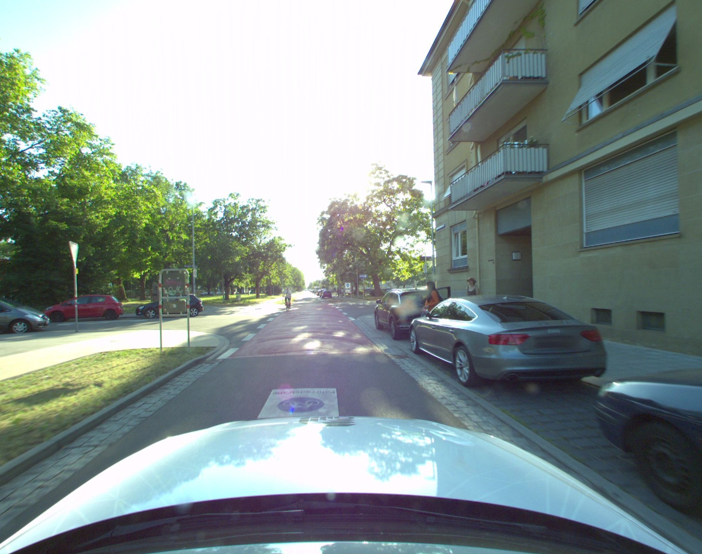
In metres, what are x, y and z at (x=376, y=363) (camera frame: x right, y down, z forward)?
(0.51, 1.82, 7.19)

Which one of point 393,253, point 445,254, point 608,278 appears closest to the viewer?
point 608,278

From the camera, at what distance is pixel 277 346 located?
30.7ft

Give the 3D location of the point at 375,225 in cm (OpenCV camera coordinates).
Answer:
(264, -582, 3917)

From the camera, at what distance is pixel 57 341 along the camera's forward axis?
979 centimetres

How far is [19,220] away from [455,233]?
2848 centimetres

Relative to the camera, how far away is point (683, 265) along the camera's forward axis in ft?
23.8

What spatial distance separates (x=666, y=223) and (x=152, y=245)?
123ft

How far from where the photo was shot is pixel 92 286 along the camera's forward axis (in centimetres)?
2330

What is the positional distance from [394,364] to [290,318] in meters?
11.4

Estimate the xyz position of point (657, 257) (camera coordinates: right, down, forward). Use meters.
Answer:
(6.41, -0.39, 7.75)

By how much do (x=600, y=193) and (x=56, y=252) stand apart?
101ft

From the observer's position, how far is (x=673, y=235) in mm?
7399

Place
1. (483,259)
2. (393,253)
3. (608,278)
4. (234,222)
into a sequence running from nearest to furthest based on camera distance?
(608,278) → (483,259) → (234,222) → (393,253)

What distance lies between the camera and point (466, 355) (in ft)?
17.4

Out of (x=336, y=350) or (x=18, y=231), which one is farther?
(x=18, y=231)

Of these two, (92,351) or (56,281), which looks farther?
(56,281)

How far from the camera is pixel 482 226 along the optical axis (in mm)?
14819

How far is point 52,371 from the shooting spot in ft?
20.5

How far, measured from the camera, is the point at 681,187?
288 inches

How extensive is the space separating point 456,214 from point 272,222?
1307 inches

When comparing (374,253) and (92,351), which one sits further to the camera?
(374,253)

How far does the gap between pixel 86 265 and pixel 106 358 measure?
22343mm
